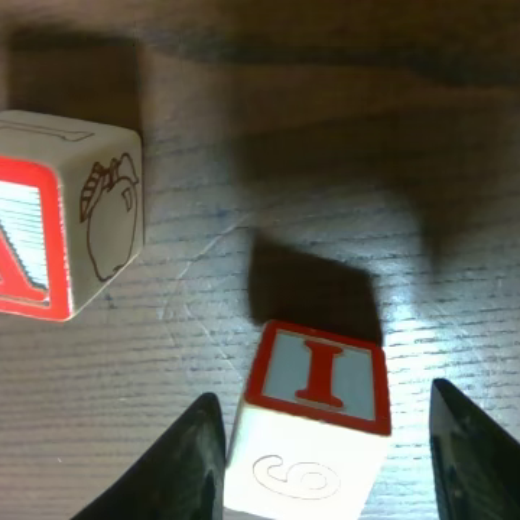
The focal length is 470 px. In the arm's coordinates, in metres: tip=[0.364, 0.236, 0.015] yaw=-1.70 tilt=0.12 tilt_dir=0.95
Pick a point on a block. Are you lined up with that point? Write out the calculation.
Block: at (18, 182)
Where the gripper would land: (312, 429)
Offset right in the picture ≈ -0.044 m
Offset up in the picture ≈ 0.052 m
Picture right, in the arm's axes = (cos(yaw), sin(yaw)) = (cos(-1.70), sin(-1.70)) = (-0.129, -0.992)
Picture up, in the arm's axes = (-sin(yaw), cos(yaw)) = (0.992, -0.129)
Move = offset right * picture right + offset up * picture up = -0.044 * (-0.129, -0.992) + 0.052 * (0.992, -0.129) = (0.057, 0.037) m
New position = tip + move = (0.364, 0.236) + (0.057, 0.037) = (0.421, 0.273) m
Length of the move = sqrt(0.057^2 + 0.037^2) = 0.068 m
Lined up (within 0.02 m)? 0.068 >= 0.02, so no
